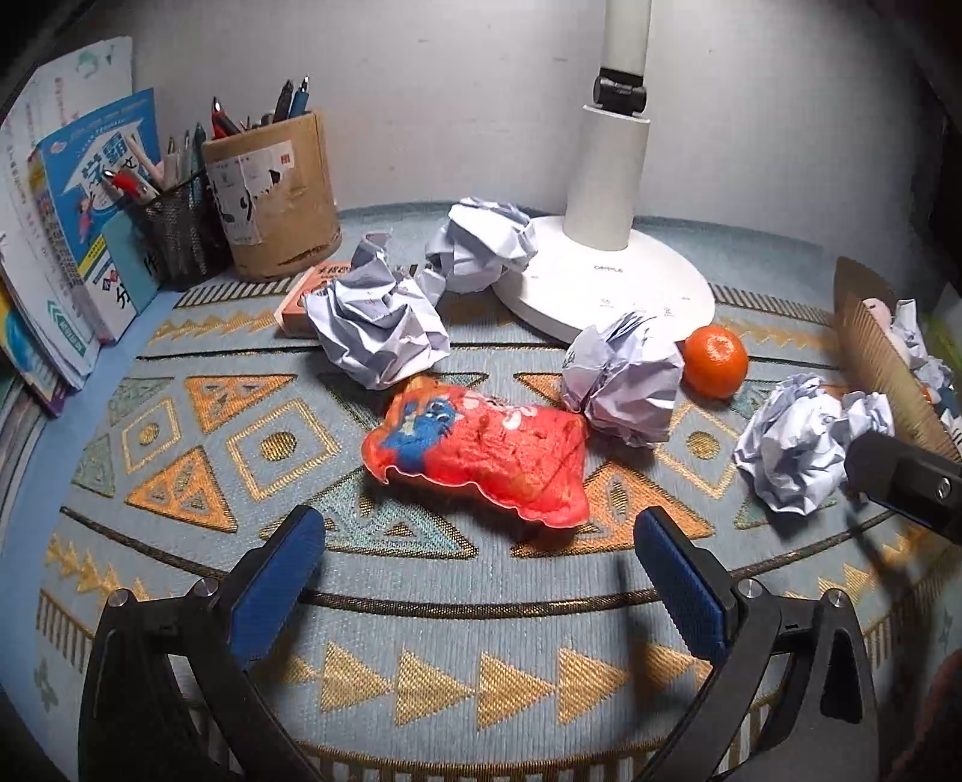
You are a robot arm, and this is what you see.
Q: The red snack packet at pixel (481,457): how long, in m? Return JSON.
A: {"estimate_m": 0.081}
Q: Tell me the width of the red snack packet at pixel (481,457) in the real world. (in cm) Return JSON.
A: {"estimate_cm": 3.7}
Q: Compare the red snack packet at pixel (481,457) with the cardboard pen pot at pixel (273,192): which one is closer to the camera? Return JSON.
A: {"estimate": "red snack packet"}
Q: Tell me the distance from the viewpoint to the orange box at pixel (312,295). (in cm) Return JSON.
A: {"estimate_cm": 15.4}
